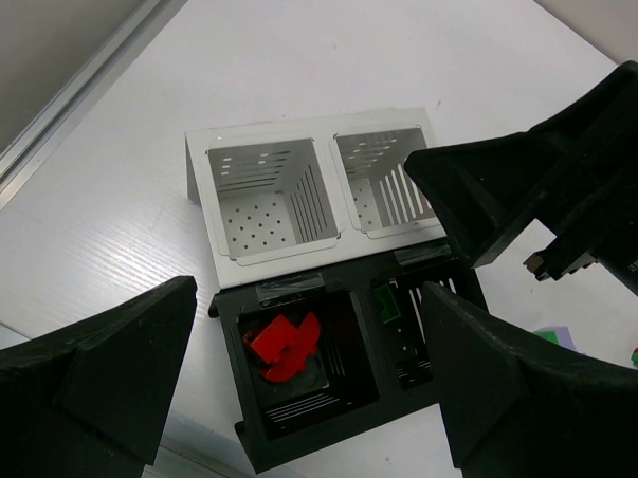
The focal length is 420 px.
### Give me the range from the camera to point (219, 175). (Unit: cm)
About 31.9 cm

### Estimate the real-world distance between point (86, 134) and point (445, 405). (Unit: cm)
About 38.7 cm

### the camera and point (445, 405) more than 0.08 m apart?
Yes

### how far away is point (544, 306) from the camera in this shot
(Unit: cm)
About 47.7 cm

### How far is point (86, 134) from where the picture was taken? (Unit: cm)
About 37.8 cm

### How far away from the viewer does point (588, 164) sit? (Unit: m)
About 0.155 m

